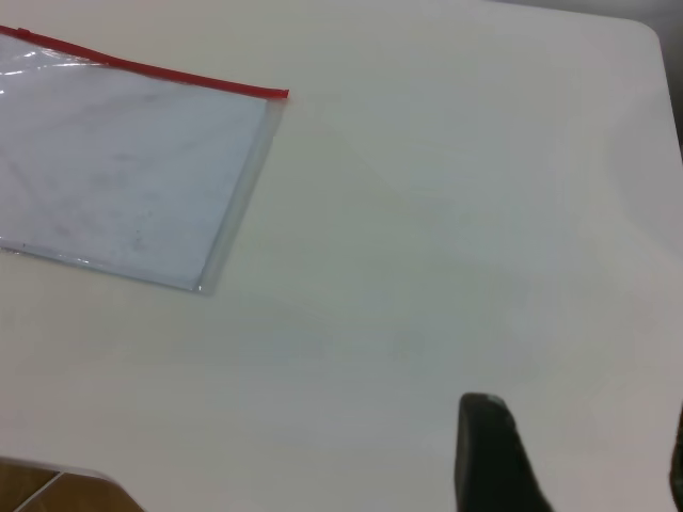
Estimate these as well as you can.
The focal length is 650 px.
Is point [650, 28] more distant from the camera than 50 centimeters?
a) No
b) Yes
b
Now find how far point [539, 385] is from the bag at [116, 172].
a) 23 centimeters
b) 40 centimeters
b
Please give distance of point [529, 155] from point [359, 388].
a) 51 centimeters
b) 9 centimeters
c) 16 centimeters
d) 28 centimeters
d
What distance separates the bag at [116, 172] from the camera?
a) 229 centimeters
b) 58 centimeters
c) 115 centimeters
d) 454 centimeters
b
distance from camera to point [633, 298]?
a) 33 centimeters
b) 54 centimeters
b
